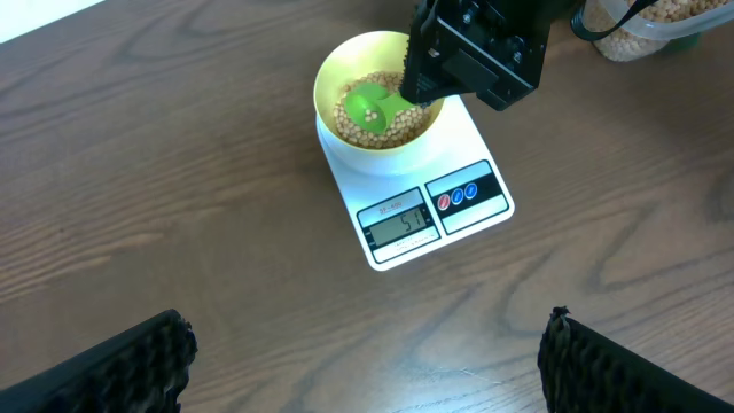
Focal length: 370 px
what is distance of the spot at pixel column 647, row 191 to the camera
Reply in plain English. The estimated depth of the spot at pixel column 647, row 191 from the camera is 0.367m.
Where along the depth axis is the spot at pixel column 76, row 304, counting from the camera? Reply in plain English. The spot at pixel column 76, row 304 appears at a camera distance of 0.388m.
Of the spot at pixel column 421, row 18 and the spot at pixel column 90, row 109, which sits deeper in the scene? Reply in plain English. Seen from the camera, of the spot at pixel column 421, row 18 and the spot at pixel column 90, row 109 the further one is the spot at pixel column 90, row 109.
Which one is deeper in the image, the spot at pixel column 369, row 316 or the spot at pixel column 79, row 163? Reply in plain English. Between the spot at pixel column 79, row 163 and the spot at pixel column 369, row 316, the more distant from the lens is the spot at pixel column 79, row 163.
How far back from the lens is the spot at pixel column 257, row 126? Reply in plain English. From the lens, the spot at pixel column 257, row 126 is about 0.424m away.
How far is it from the spot at pixel column 76, row 304 over to the spot at pixel column 90, row 109? Reply in plain English. Measured point to point, the spot at pixel column 76, row 304 and the spot at pixel column 90, row 109 are 0.233m apart.
Now find how far the spot at pixel column 79, row 163 is from the spot at pixel column 421, row 18. Reply in plain English. Straight-line distance, the spot at pixel column 421, row 18 to the spot at pixel column 79, row 163: 0.438m.
